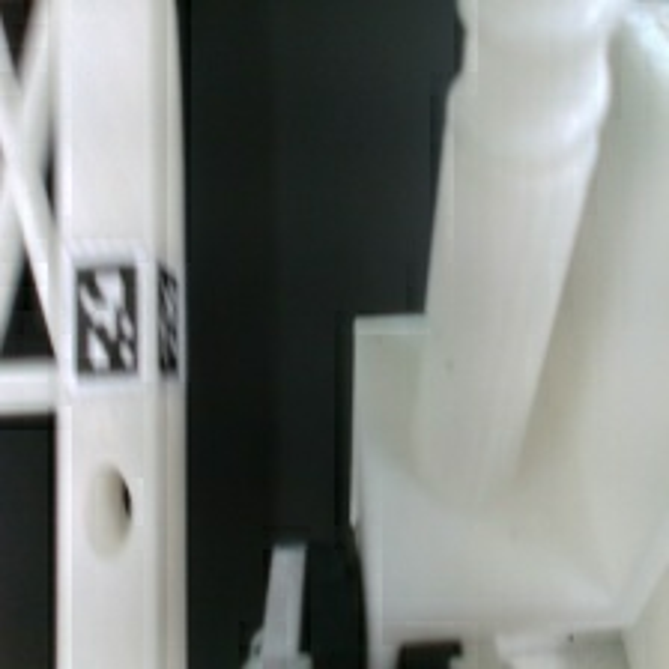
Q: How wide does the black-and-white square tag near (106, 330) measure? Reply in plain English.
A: It measures about 1.8 cm.
